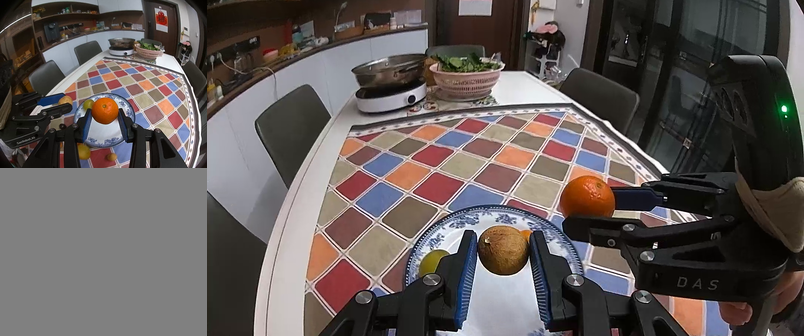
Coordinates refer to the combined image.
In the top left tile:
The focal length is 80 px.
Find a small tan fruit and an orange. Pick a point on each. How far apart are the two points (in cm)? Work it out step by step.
Small tan fruit: at (112, 156), depth ≈ 15.2 cm
Orange: at (105, 110), depth ≈ 10.2 cm
Gap across the image ≈ 15.0 cm
Depth gap = 15.2 − 10.2 = 5.0 cm
Straight-line distance = √(gap across the image² + depth gap²) = √(15.0² + 5.0²) = 15.8 cm
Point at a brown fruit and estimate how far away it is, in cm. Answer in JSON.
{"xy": [65, 100], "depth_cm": 12.8}
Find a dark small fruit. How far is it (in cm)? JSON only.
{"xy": [62, 126], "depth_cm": 23.5}
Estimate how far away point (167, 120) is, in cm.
21.2
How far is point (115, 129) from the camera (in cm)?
23.2
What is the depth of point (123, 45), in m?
0.58
